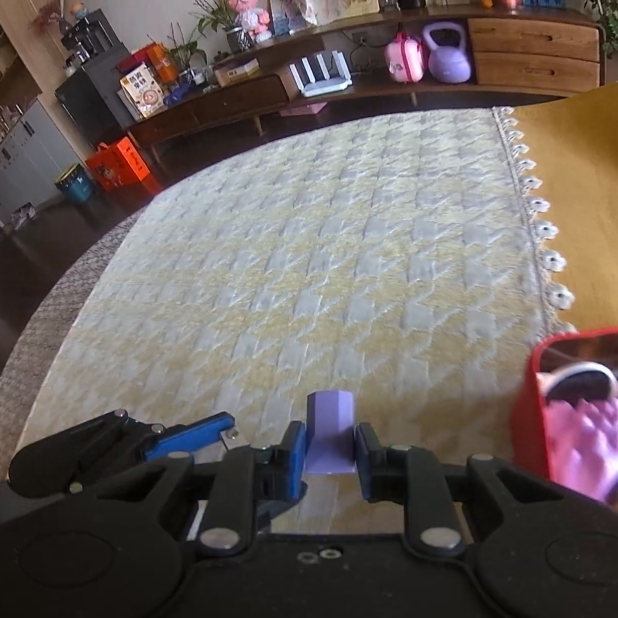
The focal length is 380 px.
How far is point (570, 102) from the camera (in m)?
0.33
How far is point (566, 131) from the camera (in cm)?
32.4
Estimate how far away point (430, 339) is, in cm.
24.6
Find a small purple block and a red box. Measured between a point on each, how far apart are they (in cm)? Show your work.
Small purple block: at (329, 409), depth ≈ 14.8 cm
Red box: at (528, 425), depth ≈ 15.2 cm
Gap in the image plane ≈ 9.1 cm
Depth gap = 15.2 − 14.8 = 0.4 cm
Total distance = √(gap in the image plane² + depth gap²) = √(9.1² + 0.4²) = 9.1 cm
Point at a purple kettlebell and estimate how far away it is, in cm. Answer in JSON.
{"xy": [449, 64], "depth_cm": 110.1}
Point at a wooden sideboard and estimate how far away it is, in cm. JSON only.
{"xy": [530, 51], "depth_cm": 90.6}
